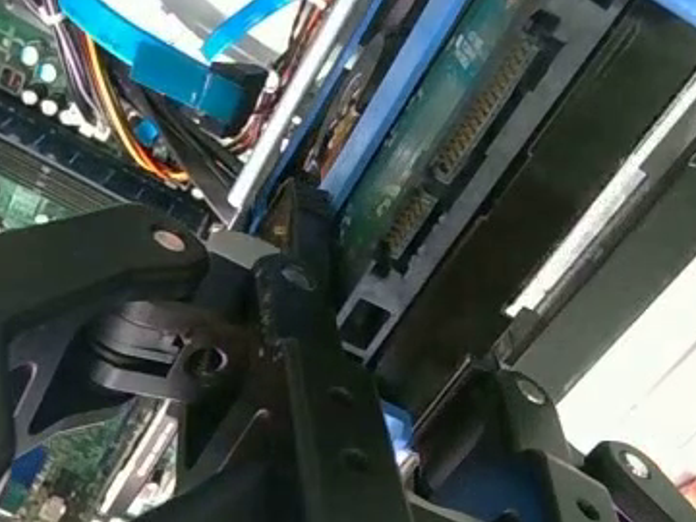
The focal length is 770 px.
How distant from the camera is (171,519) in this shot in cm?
7.1

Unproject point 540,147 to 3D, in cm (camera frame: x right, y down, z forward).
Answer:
(2.8, -1.7, 11.6)

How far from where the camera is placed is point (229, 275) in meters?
0.118

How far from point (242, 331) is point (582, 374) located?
0.123m

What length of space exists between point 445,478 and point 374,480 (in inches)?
1.78

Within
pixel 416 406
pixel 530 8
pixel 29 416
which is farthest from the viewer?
pixel 416 406

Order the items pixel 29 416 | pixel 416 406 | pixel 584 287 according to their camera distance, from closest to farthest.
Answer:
pixel 29 416 < pixel 416 406 < pixel 584 287

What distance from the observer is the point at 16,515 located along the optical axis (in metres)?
0.412

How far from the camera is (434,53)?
0.459 ft

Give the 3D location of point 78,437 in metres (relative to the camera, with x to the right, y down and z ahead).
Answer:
(-0.154, 0.101, 0.426)

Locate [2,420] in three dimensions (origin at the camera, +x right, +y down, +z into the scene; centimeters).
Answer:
(-3.1, 1.4, 6.8)

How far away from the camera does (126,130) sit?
0.295 m

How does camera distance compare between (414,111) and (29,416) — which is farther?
(414,111)

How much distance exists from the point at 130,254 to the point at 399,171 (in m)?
0.050

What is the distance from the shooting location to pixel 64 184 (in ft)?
1.130

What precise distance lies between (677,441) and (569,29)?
1.271 feet

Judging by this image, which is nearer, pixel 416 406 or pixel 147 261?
pixel 147 261

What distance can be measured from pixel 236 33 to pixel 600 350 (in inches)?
6.38

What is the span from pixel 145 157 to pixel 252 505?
249 millimetres

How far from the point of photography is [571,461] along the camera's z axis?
0.373 ft

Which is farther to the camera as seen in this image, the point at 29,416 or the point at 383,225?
the point at 383,225

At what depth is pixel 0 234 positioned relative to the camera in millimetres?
92

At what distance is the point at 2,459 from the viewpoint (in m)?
0.065
